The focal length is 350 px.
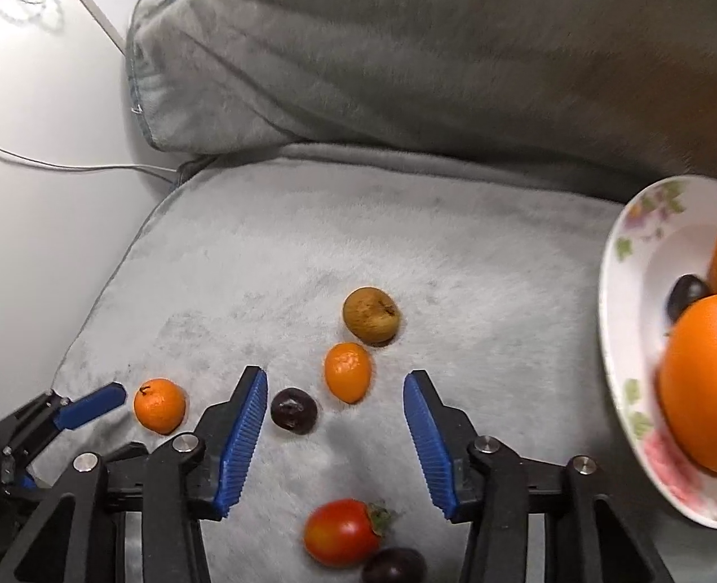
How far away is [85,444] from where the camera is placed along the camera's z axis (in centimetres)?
21.0

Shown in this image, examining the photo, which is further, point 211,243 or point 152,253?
point 152,253

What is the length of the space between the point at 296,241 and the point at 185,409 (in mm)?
140

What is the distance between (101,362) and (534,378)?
34.4 cm

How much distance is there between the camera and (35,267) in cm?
25.6

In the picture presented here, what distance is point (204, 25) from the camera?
0.635 feet

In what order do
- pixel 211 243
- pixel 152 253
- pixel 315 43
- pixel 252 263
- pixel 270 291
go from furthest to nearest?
1. pixel 152 253
2. pixel 211 243
3. pixel 252 263
4. pixel 270 291
5. pixel 315 43

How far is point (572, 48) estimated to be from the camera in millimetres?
103

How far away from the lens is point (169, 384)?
0.20 meters

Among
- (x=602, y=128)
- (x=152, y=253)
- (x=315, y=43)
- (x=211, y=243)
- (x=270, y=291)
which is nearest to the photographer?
(x=602, y=128)

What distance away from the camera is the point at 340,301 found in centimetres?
20.1

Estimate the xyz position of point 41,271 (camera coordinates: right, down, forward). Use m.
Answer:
(-0.349, -0.022, 0.264)

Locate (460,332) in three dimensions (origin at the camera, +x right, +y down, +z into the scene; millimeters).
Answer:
(50, 20, 165)

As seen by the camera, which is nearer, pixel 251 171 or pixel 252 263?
pixel 252 263

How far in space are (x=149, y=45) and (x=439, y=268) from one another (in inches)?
13.88

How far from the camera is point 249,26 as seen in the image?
0.18 meters

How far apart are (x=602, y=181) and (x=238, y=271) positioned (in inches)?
10.15

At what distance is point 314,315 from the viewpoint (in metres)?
0.20

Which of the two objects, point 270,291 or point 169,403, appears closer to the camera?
point 169,403

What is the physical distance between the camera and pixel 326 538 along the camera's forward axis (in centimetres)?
11.2

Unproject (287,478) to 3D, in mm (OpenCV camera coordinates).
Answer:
(-34, 95, 154)

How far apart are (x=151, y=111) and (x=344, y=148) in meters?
0.22

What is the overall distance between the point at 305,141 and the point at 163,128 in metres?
0.16
